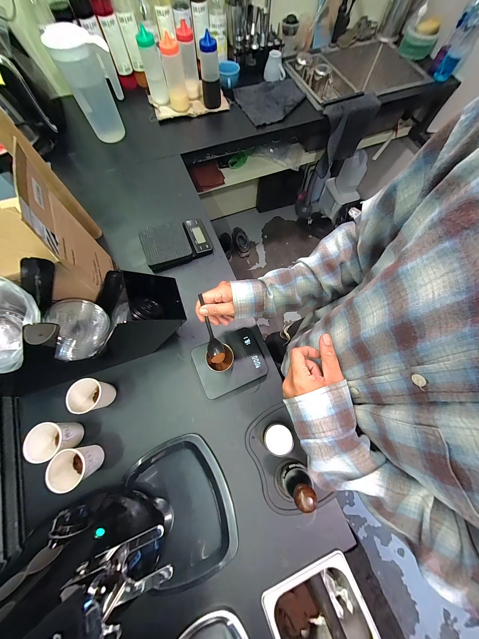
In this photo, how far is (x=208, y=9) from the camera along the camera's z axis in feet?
2.517

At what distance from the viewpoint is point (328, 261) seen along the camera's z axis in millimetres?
389

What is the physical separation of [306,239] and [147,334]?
1.655m

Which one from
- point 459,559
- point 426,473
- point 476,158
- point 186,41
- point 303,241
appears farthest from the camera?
point 303,241

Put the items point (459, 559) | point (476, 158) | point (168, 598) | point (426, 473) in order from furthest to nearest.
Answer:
point (168, 598) → point (459, 559) → point (426, 473) → point (476, 158)

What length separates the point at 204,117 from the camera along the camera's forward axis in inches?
33.54

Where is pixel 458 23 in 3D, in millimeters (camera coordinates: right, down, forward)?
(943, -1273, 912)

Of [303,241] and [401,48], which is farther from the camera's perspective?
[303,241]

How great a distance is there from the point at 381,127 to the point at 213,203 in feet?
3.712

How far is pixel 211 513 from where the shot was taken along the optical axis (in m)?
0.443

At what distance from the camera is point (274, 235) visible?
1793mm

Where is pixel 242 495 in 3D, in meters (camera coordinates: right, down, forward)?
(0.007, 0.374, 0.449)

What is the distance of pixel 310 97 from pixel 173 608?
1645 mm

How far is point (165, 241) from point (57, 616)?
663mm

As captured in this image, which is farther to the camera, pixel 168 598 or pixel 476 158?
pixel 168 598

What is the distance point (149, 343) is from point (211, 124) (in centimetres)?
87.3

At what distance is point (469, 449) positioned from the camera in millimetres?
159

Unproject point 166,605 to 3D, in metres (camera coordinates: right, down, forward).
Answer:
(-0.133, 0.522, 0.386)

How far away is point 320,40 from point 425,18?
46.8 cm

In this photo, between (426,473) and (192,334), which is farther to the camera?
(192,334)

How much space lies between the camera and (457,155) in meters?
0.184

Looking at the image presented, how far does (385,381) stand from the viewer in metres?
0.234

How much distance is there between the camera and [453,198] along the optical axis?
18.0 centimetres
